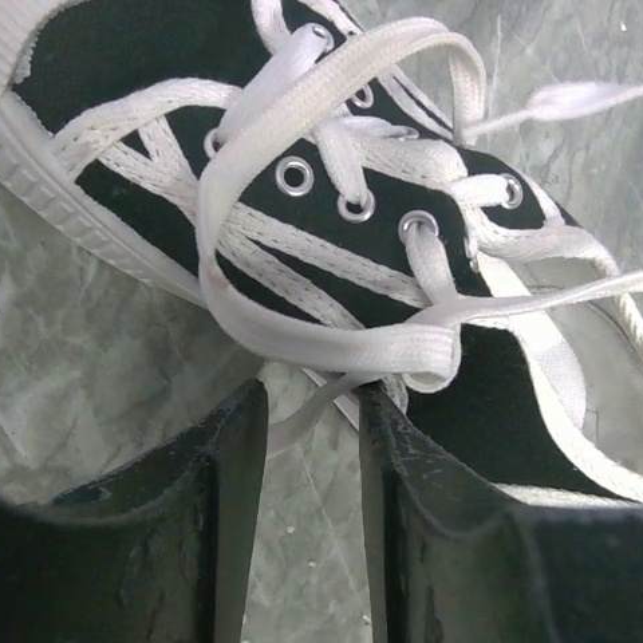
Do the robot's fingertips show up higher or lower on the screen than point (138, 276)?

lower

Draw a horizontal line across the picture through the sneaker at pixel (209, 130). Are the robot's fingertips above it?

no

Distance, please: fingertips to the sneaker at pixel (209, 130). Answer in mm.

68

